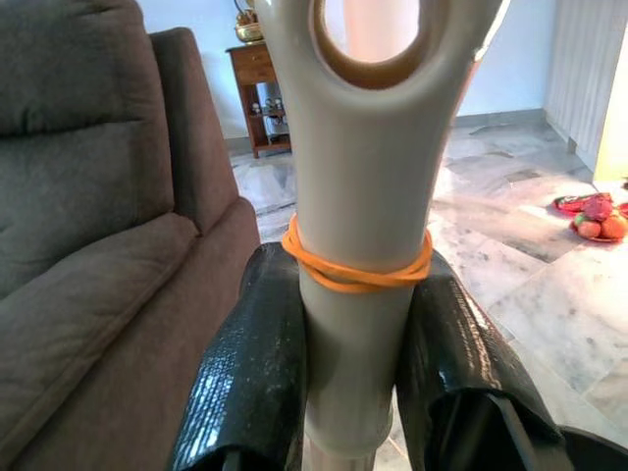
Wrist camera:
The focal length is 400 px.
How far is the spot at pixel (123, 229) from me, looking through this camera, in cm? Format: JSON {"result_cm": 79.7}
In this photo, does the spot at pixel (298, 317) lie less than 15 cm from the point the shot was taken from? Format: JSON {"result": true}
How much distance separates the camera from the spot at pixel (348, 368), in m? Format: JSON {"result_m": 0.074}
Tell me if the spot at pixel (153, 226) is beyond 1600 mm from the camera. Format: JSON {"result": false}
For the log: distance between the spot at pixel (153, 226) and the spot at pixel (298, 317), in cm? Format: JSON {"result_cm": 79.4}
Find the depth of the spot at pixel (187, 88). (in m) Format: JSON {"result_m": 0.824}
